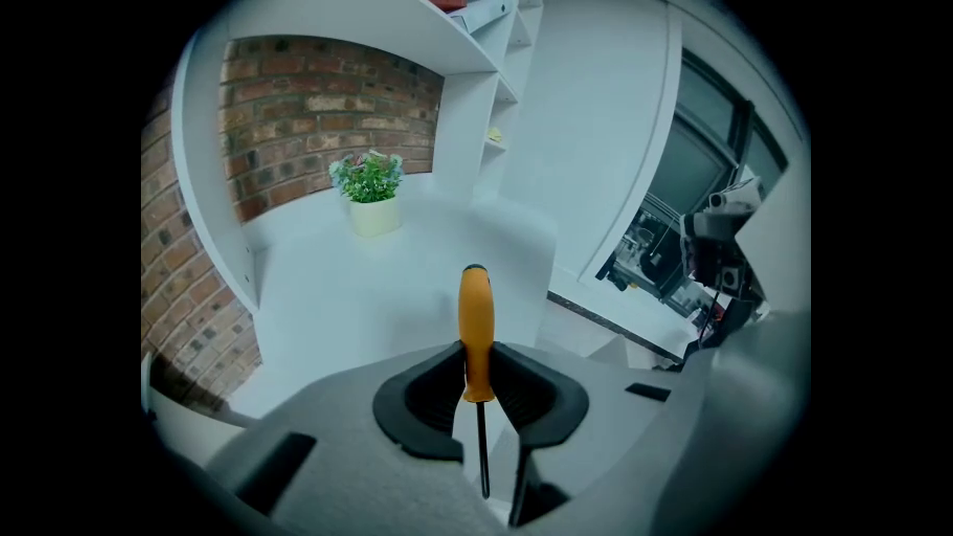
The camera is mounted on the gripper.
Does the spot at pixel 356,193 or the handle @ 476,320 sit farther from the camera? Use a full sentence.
Out of the spot at pixel 356,193 and the handle @ 476,320, the one further from the camera is the spot at pixel 356,193.
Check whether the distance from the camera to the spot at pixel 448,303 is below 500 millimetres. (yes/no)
yes
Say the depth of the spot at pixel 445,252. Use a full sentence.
The camera is separated from the spot at pixel 445,252 by 333 millimetres.
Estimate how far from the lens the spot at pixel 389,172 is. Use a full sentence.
From the look of it, the spot at pixel 389,172 is 329 millimetres from the camera.
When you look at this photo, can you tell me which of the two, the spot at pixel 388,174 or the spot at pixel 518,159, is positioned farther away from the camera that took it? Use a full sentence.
Comparing the spot at pixel 388,174 with the spot at pixel 518,159, the object at greater depth is the spot at pixel 518,159.
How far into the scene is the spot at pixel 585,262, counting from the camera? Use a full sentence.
Relative to the camera, the spot at pixel 585,262 sits at a depth of 1047 millimetres.
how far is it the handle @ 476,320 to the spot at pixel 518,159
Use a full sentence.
Measured point to point, the handle @ 476,320 and the spot at pixel 518,159 are 1114 millimetres apart.
